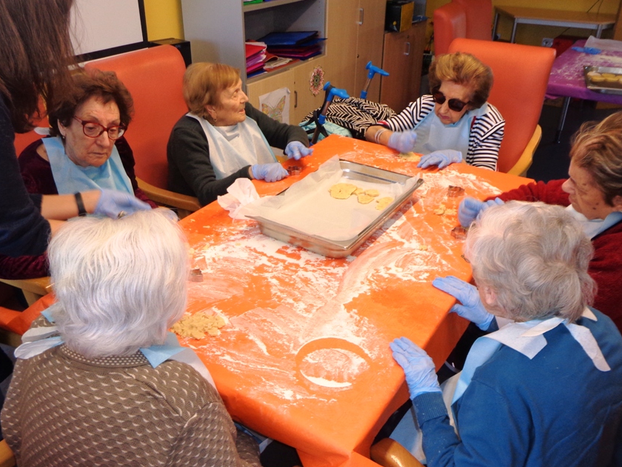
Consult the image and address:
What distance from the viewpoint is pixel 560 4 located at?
5974mm

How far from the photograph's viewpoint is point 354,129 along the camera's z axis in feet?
9.91

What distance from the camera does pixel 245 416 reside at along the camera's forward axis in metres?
1.10

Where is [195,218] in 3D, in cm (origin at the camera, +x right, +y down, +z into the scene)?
(-41, -5, 179)

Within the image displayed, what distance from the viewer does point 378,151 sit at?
240cm

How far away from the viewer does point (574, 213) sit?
1.69m

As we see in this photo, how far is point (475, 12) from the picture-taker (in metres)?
4.44

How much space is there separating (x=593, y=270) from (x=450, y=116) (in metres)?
1.20

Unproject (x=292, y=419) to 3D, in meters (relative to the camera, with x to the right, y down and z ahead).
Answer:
(-0.04, 0.38, 1.04)

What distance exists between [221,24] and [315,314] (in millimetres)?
2301

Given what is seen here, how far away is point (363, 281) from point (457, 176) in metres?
0.94

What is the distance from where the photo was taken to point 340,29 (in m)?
4.00

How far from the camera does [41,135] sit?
1.87 m

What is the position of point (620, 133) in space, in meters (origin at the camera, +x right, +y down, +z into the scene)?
(0.89, -0.29, 1.51)

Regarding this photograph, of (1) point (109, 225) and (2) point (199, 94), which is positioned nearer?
(1) point (109, 225)

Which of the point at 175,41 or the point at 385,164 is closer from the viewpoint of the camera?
the point at 385,164

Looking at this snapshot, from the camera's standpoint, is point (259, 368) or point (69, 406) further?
point (259, 368)

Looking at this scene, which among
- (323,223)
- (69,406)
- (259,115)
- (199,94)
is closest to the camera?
(69,406)

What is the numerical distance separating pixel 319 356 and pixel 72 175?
124cm

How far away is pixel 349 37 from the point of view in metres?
4.16

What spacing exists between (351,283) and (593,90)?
7.84 ft

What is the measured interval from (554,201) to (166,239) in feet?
4.98

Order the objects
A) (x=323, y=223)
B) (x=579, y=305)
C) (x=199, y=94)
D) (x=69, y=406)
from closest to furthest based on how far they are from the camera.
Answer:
1. (x=69, y=406)
2. (x=579, y=305)
3. (x=323, y=223)
4. (x=199, y=94)
